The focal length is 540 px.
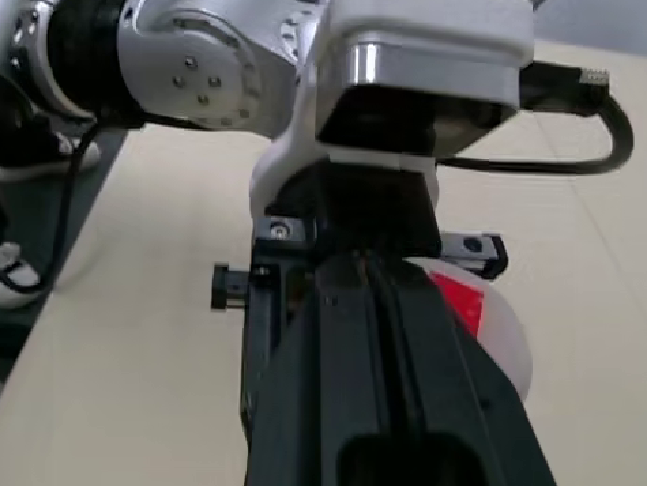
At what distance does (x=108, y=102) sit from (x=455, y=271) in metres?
0.18

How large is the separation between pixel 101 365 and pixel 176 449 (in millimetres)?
59

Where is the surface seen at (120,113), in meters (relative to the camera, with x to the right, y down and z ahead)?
(-0.091, -0.058, 0.235)

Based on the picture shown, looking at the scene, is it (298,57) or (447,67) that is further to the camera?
(298,57)

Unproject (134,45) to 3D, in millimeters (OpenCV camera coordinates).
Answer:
(-73, -76, 200)

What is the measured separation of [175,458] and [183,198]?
171 millimetres

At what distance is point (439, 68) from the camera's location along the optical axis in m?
0.10

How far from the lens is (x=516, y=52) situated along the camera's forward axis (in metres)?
0.10

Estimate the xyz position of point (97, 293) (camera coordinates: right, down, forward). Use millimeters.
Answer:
(-126, 28, 295)

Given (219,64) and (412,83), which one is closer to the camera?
(412,83)

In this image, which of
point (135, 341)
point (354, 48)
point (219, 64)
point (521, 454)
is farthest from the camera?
point (135, 341)

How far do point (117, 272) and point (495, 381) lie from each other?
275mm

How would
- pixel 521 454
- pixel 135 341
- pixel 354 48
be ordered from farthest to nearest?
pixel 135 341 > pixel 354 48 > pixel 521 454

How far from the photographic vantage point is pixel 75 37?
0.21 m

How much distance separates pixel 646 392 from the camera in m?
0.31

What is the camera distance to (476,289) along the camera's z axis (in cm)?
11.7

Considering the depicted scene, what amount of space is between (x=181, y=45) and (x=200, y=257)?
0.516 ft

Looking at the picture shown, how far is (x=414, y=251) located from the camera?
0.13 meters

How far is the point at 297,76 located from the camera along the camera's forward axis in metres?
0.20

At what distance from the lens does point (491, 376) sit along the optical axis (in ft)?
0.24

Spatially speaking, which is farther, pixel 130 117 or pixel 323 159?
pixel 130 117

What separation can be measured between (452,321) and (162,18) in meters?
0.17

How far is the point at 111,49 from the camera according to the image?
0.687 ft
